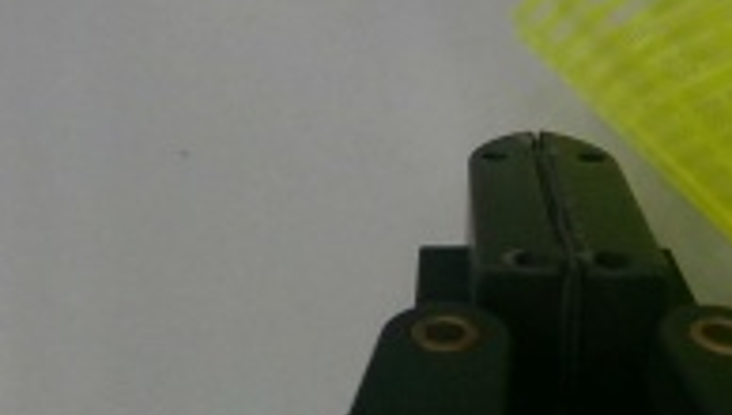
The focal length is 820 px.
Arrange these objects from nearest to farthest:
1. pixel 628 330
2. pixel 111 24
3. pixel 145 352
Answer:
pixel 628 330
pixel 145 352
pixel 111 24

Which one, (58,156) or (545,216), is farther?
(58,156)

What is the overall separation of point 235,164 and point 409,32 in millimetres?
38

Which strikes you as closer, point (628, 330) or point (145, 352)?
point (628, 330)

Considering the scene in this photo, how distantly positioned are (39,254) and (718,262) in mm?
109

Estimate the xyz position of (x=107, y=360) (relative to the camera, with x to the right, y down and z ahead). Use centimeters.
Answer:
(-4.0, 2.4, 13.6)

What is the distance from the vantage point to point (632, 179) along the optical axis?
0.110 m

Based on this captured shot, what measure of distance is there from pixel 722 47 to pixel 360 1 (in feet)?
0.241

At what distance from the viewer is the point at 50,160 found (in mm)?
152

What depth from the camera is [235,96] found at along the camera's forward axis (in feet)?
0.482

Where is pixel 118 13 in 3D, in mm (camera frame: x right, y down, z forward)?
(-47, -37, 160)

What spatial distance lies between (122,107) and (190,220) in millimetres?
27

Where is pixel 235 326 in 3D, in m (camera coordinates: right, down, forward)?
(-0.020, 0.018, 0.133)

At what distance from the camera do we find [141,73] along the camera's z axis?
0.153 metres

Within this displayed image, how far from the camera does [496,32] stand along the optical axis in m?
0.139

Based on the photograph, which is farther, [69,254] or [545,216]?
[69,254]

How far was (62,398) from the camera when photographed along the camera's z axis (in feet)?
0.446

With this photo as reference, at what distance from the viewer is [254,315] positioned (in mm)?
133

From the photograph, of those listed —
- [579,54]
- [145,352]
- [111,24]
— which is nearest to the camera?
[579,54]

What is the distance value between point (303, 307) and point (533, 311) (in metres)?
0.062

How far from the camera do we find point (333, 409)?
0.123 metres

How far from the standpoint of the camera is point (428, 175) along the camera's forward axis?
0.438ft
